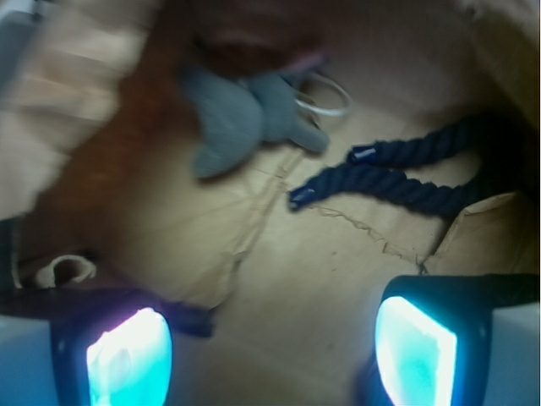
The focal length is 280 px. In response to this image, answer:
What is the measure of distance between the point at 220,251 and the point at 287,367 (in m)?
0.083

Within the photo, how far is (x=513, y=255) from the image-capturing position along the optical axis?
6.16 inches

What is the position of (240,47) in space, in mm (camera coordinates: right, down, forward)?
(-10, -97, 167)

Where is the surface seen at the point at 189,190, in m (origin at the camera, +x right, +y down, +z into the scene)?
(-0.043, -0.010, 0.179)

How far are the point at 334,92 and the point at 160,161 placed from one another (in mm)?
120

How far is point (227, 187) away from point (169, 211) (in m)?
0.041

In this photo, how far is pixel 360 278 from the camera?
170 millimetres

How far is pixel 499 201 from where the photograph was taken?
0.143m

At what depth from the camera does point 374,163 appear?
164 millimetres

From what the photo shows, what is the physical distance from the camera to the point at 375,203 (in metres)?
0.173

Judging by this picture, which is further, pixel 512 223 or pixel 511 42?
pixel 512 223

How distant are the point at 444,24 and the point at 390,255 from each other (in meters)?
0.127

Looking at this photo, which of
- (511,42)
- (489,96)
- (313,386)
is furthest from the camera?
(313,386)

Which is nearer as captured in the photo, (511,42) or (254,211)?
(511,42)

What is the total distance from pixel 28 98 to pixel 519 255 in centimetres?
25.0

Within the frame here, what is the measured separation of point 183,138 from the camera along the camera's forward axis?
0.597 ft

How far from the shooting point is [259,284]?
173mm

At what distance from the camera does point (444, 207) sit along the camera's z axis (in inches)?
6.11

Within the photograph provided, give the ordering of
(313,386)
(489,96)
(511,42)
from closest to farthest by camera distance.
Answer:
(511,42) → (489,96) → (313,386)

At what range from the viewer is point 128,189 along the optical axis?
18.1 cm

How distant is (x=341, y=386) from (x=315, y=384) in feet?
0.051

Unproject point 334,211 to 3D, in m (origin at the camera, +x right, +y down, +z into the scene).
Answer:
(0.048, 0.003, 0.174)
